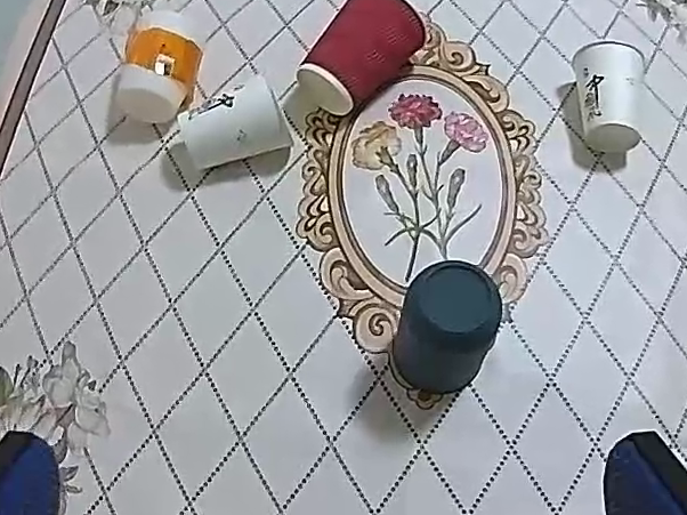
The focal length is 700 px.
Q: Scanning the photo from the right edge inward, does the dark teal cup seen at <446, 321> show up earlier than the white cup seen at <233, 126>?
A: yes
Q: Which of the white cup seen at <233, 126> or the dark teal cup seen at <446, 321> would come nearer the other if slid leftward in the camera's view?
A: the dark teal cup
